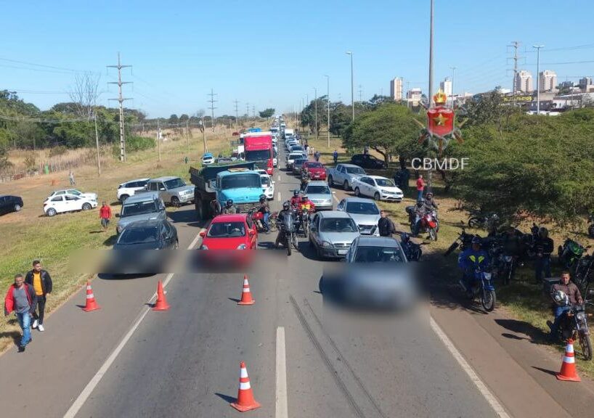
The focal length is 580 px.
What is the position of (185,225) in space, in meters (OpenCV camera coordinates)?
(-5.15, 0.76, 26.69)

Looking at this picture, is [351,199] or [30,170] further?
[30,170]

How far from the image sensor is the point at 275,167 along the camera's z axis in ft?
188

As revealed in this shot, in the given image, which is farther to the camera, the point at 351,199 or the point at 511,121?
the point at 511,121

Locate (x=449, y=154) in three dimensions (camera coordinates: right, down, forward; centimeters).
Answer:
(851, -301, 3212)

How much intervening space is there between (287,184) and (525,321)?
31.1 m

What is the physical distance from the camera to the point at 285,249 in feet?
62.3

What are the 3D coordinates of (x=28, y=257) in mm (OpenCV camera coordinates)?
(-11542, 2077, 24828)

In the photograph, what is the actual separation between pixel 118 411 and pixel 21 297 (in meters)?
4.27

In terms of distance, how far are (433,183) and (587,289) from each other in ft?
116

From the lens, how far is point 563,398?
8438 millimetres

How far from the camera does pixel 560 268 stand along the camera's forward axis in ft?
54.8

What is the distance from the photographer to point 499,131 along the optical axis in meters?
30.5

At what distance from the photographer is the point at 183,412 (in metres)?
7.94

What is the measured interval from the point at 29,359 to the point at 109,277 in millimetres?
6251

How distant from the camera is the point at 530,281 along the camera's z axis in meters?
15.5

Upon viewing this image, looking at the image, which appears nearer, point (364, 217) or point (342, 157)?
point (364, 217)

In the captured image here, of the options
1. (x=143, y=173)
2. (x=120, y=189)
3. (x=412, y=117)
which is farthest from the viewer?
(x=143, y=173)

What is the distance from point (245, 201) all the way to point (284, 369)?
15.1 meters

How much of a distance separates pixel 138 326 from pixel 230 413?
4873mm

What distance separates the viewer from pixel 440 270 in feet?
56.2

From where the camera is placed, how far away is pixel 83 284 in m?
16.2

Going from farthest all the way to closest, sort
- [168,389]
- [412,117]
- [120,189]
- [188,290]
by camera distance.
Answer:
[412,117] > [120,189] > [188,290] > [168,389]
